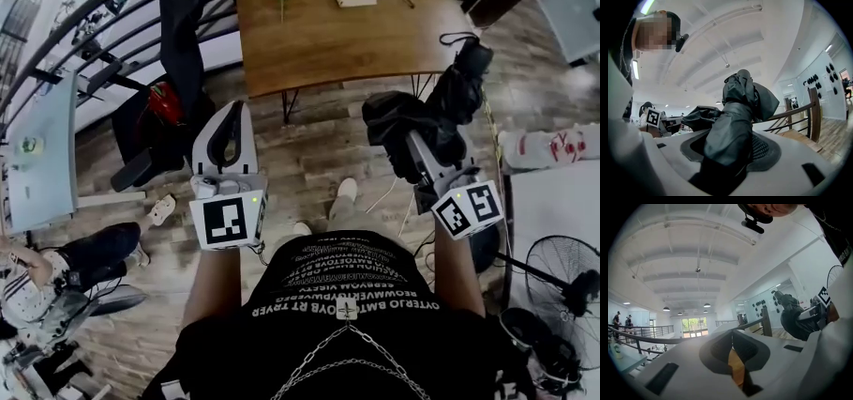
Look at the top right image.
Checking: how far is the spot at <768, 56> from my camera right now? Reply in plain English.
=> 170cm from the camera.
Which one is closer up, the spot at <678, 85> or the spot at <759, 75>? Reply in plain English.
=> The spot at <678, 85> sits closer.
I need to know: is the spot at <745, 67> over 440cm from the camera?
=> nope
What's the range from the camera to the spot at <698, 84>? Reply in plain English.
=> The camera is 403cm from the spot at <698, 84>.
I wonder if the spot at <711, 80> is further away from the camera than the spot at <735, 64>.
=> yep
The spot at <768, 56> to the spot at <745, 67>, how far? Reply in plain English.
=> Looks like 159cm.
